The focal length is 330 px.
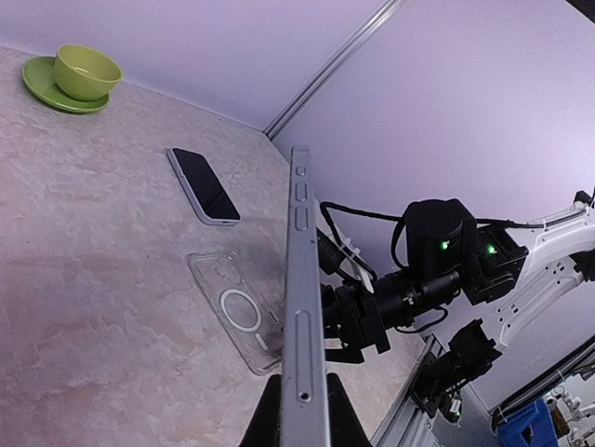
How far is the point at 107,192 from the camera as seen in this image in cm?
32.4

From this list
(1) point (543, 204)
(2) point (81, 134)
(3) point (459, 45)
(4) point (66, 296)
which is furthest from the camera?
(3) point (459, 45)

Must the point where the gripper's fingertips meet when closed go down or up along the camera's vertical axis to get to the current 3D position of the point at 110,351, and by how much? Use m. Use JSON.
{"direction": "down", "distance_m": 0.047}

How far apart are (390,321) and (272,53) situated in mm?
685

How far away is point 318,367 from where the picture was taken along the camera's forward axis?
0.073 metres

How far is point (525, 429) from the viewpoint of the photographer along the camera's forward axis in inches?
22.19

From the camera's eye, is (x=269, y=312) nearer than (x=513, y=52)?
Yes

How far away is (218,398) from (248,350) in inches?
2.89

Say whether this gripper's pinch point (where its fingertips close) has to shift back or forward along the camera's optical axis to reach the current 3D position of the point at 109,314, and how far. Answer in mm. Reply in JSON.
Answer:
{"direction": "forward", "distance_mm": 139}

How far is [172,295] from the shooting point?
0.984ft

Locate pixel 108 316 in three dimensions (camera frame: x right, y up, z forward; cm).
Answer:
(-15.6, -7.6, 23.2)

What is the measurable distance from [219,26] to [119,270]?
1.827ft

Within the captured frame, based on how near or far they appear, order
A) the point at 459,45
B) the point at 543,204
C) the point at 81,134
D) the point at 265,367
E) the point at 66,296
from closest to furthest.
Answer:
1. the point at 66,296
2. the point at 265,367
3. the point at 81,134
4. the point at 543,204
5. the point at 459,45

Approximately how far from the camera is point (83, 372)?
0.183 m

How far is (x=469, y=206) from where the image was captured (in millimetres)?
708

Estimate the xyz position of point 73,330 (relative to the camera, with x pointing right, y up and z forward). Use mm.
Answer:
(-170, -80, 199)

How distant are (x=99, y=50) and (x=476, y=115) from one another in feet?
2.733

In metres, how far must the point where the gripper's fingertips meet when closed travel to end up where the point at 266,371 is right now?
0.246

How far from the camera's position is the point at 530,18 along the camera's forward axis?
1.945ft

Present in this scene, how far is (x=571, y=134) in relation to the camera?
56.7 centimetres

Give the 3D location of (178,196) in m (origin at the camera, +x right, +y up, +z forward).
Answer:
(-0.161, 0.037, 0.419)

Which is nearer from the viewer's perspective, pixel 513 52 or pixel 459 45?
pixel 513 52

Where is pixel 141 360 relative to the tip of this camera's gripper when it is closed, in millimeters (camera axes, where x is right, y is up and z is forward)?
(-127, -58, 133)

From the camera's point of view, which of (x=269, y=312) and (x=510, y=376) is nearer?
(x=269, y=312)

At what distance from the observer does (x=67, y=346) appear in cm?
18.6

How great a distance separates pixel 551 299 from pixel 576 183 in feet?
1.161

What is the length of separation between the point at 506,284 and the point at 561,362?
0.543 meters
